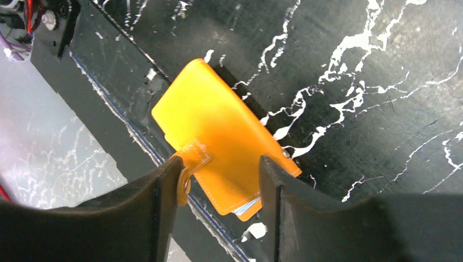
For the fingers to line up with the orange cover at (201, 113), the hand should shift 0.5 inches to the left.
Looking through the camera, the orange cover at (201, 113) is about 6.7 inches away.
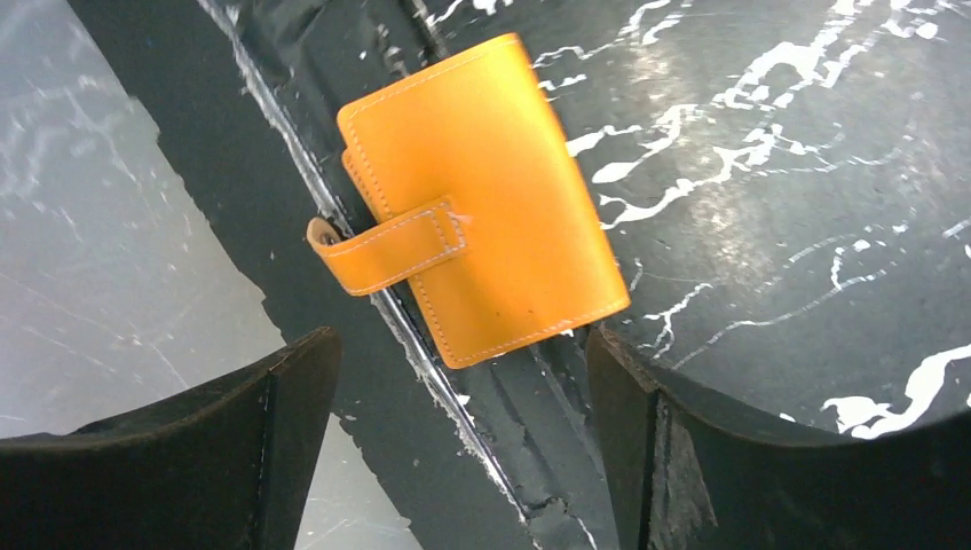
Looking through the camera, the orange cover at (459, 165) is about 6.9 inches away.
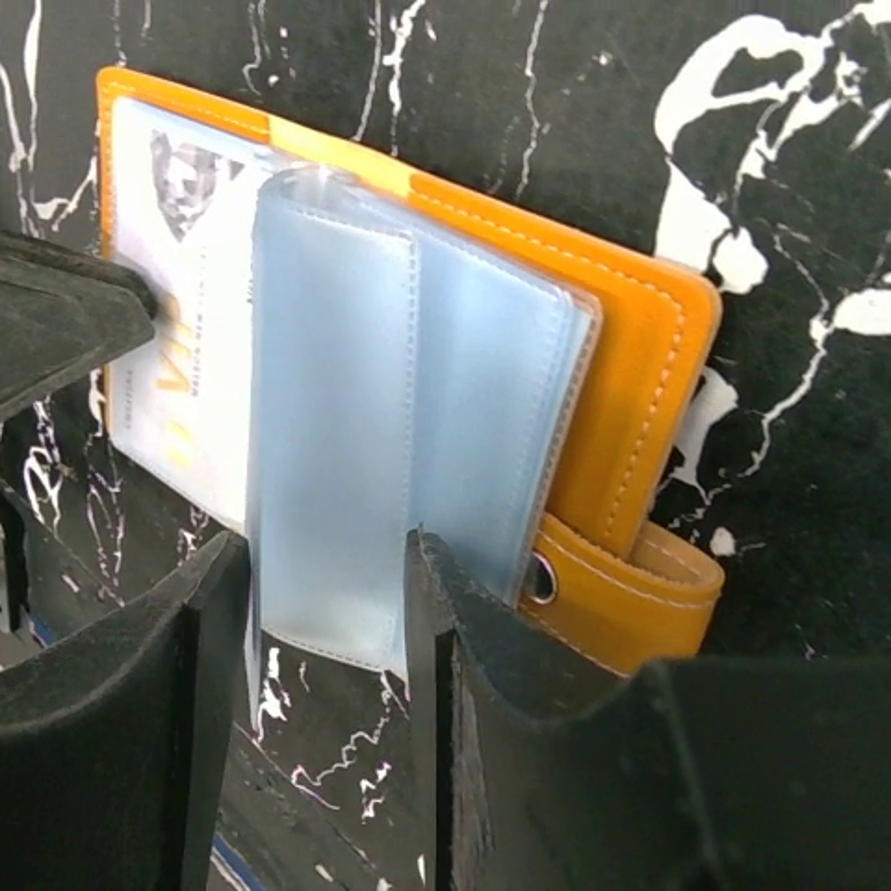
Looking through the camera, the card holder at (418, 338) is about 5.2 inches away.
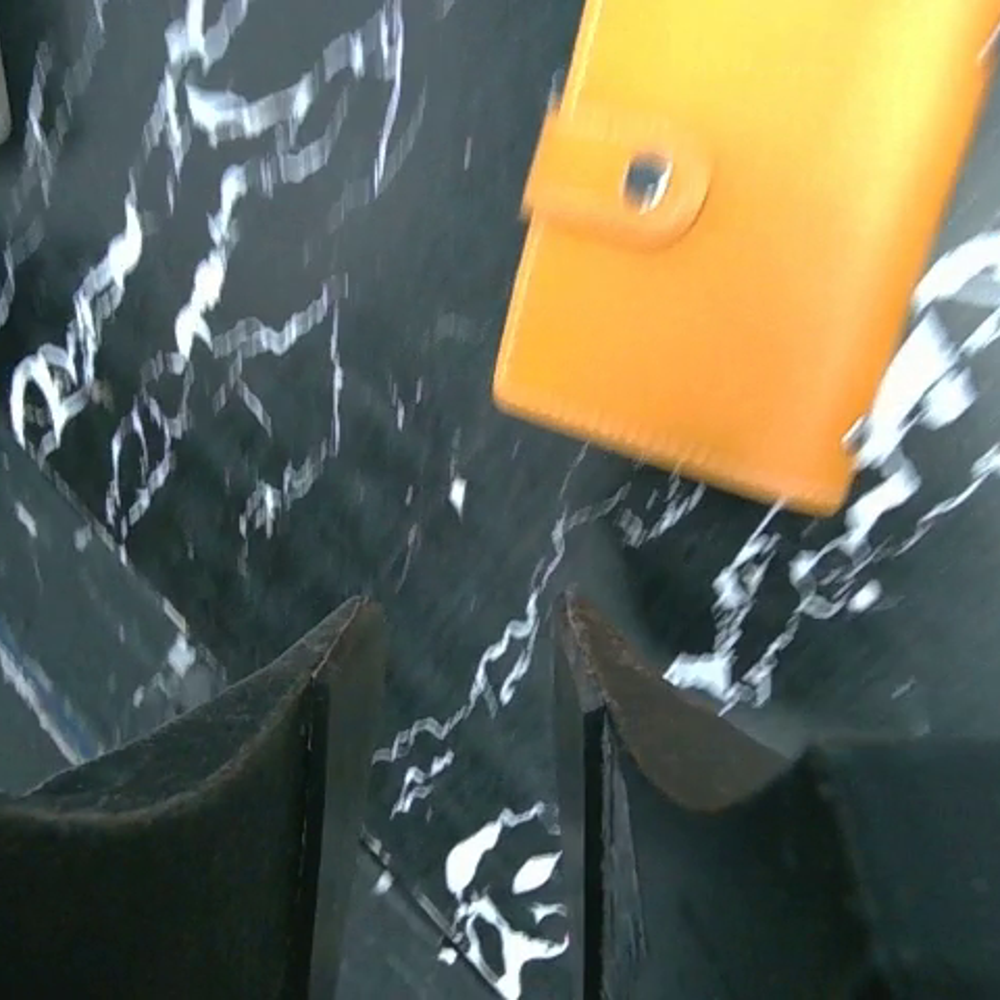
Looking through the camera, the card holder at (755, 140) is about 6.6 inches away.
